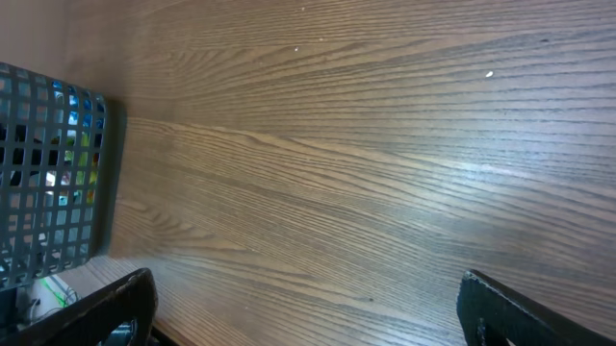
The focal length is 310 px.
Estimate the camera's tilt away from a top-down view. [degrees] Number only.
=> 32
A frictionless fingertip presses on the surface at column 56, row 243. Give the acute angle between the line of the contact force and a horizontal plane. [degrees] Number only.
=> 3
